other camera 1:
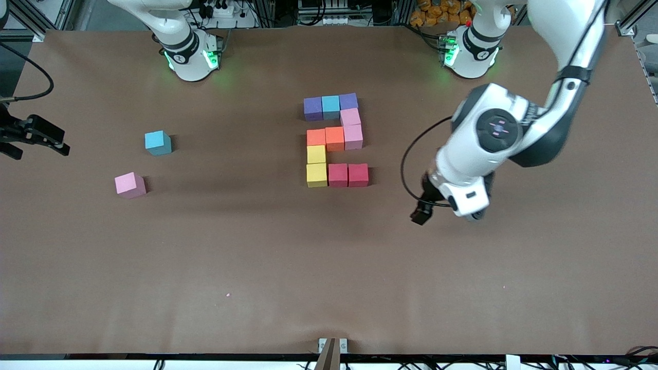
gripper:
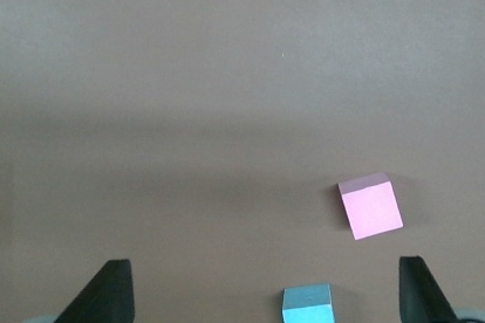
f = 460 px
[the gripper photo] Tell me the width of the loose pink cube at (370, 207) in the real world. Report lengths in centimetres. approximately 6 centimetres
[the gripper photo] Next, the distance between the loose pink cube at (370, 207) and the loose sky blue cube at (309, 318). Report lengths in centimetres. approximately 16 centimetres
